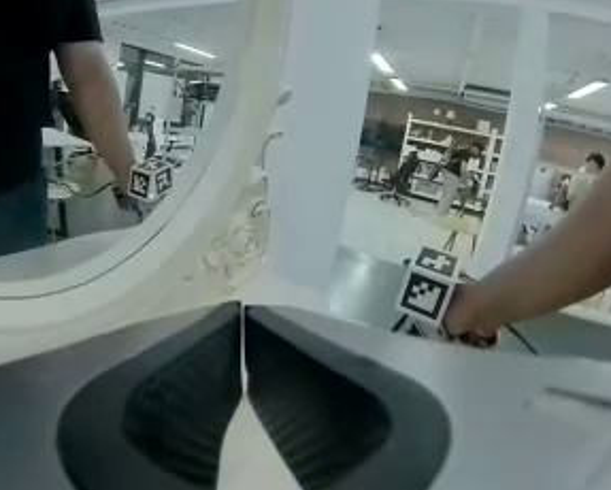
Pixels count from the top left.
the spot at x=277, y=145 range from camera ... 49.7 cm
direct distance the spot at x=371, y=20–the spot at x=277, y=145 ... 74.1 cm
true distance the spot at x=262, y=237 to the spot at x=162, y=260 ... 21.5 cm
